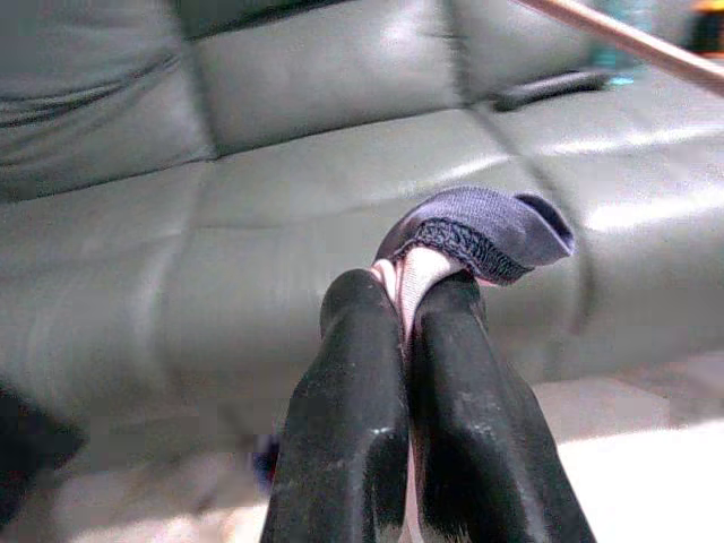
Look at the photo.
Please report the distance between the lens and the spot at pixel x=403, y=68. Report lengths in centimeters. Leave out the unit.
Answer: 87.5
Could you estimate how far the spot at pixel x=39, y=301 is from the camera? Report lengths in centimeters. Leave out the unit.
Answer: 59.4
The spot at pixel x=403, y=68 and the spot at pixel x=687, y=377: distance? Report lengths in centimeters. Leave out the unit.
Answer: 79.1
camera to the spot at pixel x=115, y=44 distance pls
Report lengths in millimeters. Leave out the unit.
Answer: 836
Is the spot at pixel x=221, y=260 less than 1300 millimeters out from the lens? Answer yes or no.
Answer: Yes
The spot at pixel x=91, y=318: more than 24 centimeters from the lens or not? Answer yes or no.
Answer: Yes
